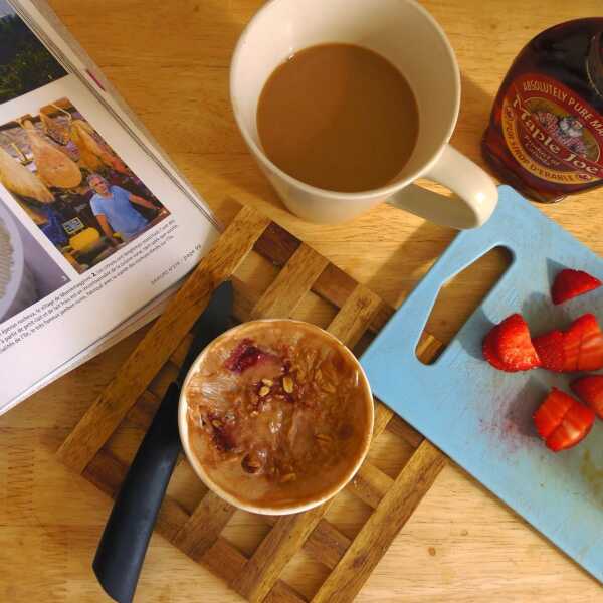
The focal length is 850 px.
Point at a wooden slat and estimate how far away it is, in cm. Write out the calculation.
Position in the image: (162, 341)
Opposite edges: (67, 463), (256, 212)
Span in pixels = sqrt((256 - 67)^2 + (463 - 212)^2) = 314 px
Real span ≈ 15.8 cm
Distance from the camera = focal length * real span / span in pixels = 850 * 15.8 / 314 = 42.8 cm
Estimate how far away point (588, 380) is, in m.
0.440
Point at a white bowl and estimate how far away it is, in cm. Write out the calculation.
Position in the image: (246, 504)
Opposite edges: (178, 419), (369, 445)
Span in pixels = sqrt((369 - 178)^2 + (445 - 419)^2) = 193 px
Real span ≈ 8.6 cm
Distance from the camera = focal length * real span / span in pixels = 850 * 8.6 / 193 = 37.9 cm
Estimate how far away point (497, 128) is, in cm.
43.2
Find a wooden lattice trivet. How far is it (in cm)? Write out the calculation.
Position in the image: (212, 510)
Opposite edges: (215, 244), (315, 600)
Span in pixels = sqrt((315 - 215)^2 + (600 - 244)^2) = 370 px
Real span ≈ 18.5 cm
Distance from the camera = focal length * real span / span in pixels = 850 * 18.5 / 370 = 42.5 cm
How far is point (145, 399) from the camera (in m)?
0.425
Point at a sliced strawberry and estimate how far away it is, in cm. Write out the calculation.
Position in the image: (563, 421)
Opposite edges: (543, 402), (582, 439)
Span in pixels = sqrt((582 - 543)^2 + (439 - 402)^2) = 54 px
Real span ≈ 2.8 cm
Distance from the camera = focal length * real span / span in pixels = 850 * 2.8 / 54 = 44.1 cm
